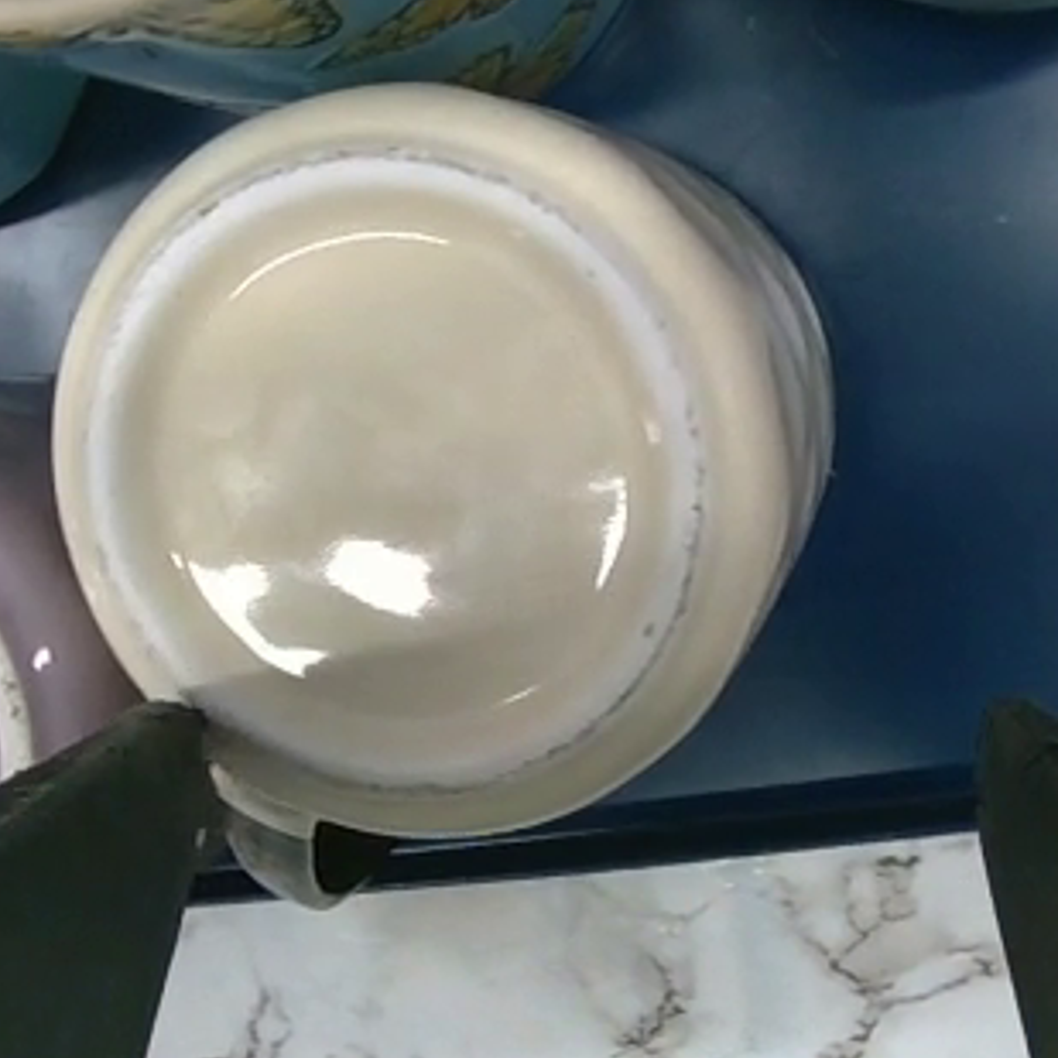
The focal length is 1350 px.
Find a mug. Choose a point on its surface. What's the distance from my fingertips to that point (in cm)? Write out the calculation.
Where the fingertips would meet: at (584, 740), depth ≈ 14.9 cm
Mug: at (443, 433), depth ≈ 13.9 cm
Ahead = object depth − fingertip depth = 13.9 − 14.9 = -1.0 cm
Right of the fingertips ≈ -1.4 cm
Down from the fingertips ≈ -3.3 cm
Straight-line distance = √(ahead² + right² + down²) = √((-1.0)² + (-1.4)² + (-3.3)²) = 3.7 cm
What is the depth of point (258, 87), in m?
0.150
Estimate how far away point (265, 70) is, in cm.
14.2
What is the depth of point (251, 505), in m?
0.145
